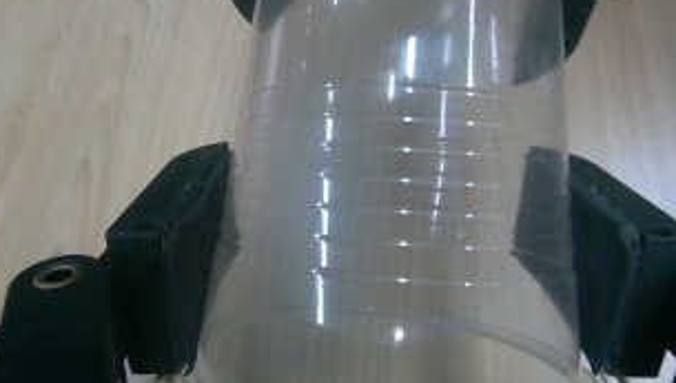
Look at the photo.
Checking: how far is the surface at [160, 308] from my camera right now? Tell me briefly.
73 mm from the camera.
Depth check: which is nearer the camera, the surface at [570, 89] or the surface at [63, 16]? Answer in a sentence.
Pretty sure it's the surface at [570, 89].
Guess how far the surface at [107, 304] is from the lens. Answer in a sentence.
That's 65 mm.
